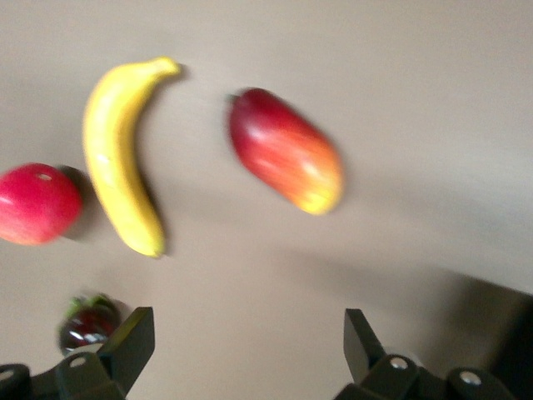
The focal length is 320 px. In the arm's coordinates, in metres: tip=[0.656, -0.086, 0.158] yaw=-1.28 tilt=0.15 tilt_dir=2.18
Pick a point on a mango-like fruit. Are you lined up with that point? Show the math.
Mango-like fruit: pixel (287, 150)
Spot straight below the gripper: (282, 243)
Gap right in the image ≈ 0.011 m
Gap up in the image ≈ 0.091 m
Image right, in the arm's axes = (cos(yaw), sin(yaw)) = (cos(-1.28), sin(-1.28)) = (0.287, -0.958)
Image up, in the arm's axes = (-sin(yaw), cos(yaw)) = (0.958, 0.287)
Move = gap right × image right + gap up × image up = 0.011 × (0.287, -0.958) + 0.091 × (0.958, 0.287) = (0.090, 0.016) m
Goal = tip + move = (0.656, -0.086) + (0.090, 0.016) = (0.746, -0.070) m
Distance to move = √(0.090² + 0.016²) = 0.091 m
Lined up (within 0.02 m)? 0.091 ≥ 0.02, so no
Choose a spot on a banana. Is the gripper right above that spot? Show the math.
Banana: pixel (117, 170)
Spot straight below the gripper: (282, 243)
Gap right in the image ≈ -0.150 m
Gap up in the image ≈ 0.076 m
Image right, in the arm's axes = (cos(yaw), sin(yaw)) = (cos(-1.28), sin(-1.28)) = (0.287, -0.958)
Image up, in the arm's axes = (-sin(yaw), cos(yaw)) = (0.958, 0.287)
Move = gap right × image right + gap up × image up = -0.150 × (0.287, -0.958) + 0.076 × (0.958, 0.287) = (0.030, 0.166) m
Goal = tip + move = (0.656, -0.086) + (0.030, 0.166) = (0.686, 0.080) m
Distance to move = √(0.030² + 0.166²) = 0.169 m
Lined up (within 0.02 m)? 0.169 ≥ 0.02, so no
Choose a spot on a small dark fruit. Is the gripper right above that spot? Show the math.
Small dark fruit: pixel (87, 322)
Spot straight below the gripper: (282, 243)
Gap right in the image ≈ -0.196 m
Gap up in the image ≈ -0.077 m
Image right, in the arm's axes = (cos(yaw), sin(yaw)) = (cos(-1.28), sin(-1.28)) = (0.287, -0.958)
Image up, in the arm's axes = (-sin(yaw), cos(yaw)) = (0.958, 0.287)
Move = gap right × image right + gap up × image up = -0.196 × (0.287, -0.958) + (-0.077) × (0.958, 0.287) = (-0.130, 0.166) m
Goal = tip + move = (0.656, -0.086) + (-0.130, 0.166) = (0.526, 0.080) m
Distance to move = √((-0.130)² + 0.166²) = 0.211 m
Lined up (within 0.02 m)? 0.211 ≥ 0.02, so no
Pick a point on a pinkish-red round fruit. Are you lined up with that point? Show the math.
Pinkish-red round fruit: pixel (35, 203)
Spot straight below the gripper: (282, 243)
Gap right in the image ≈ -0.218 m
Gap up in the image ≈ 0.049 m
Image right, in the arm's axes = (cos(yaw), sin(yaw)) = (cos(-1.28), sin(-1.28)) = (0.287, -0.958)
Image up, in the arm's axes = (-sin(yaw), cos(yaw)) = (0.958, 0.287)
Move = gap right × image right + gap up × image up = -0.218 × (0.287, -0.958) + 0.049 × (0.958, 0.287) = (-0.016, 0.223) m
Goal = tip + move = (0.656, -0.086) + (-0.016, 0.223) = (0.640, 0.137) m
Distance to move = √((-0.016)² + 0.223²) = 0.224 m
Lined up (within 0.02 m)? 0.224 ≥ 0.02, so no
